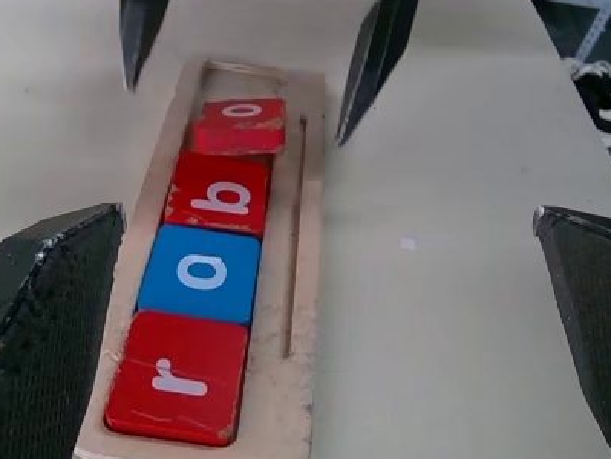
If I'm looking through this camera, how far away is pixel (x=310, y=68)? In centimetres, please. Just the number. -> 26.6
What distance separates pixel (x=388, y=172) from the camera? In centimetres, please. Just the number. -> 23.3
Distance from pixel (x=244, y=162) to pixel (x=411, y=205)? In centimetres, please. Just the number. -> 6.3
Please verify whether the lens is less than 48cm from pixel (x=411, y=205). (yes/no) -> Yes
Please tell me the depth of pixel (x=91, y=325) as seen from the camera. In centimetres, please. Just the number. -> 8.6
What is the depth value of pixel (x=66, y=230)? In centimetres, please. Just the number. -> 8.0
